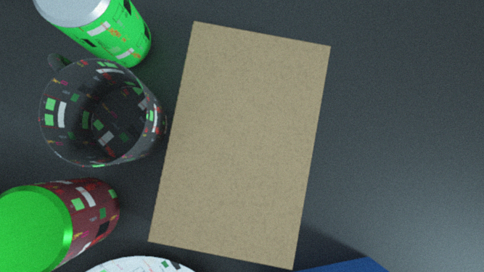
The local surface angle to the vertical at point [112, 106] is 90 deg.
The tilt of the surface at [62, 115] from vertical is 3 deg.
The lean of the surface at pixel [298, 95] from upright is 90 deg.
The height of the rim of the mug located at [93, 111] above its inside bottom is 8.8 centimeters.
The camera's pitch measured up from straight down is 4 deg.
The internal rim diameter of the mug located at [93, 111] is 9.2 centimeters.
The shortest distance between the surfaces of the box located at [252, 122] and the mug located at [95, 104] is 1.4 centimeters.
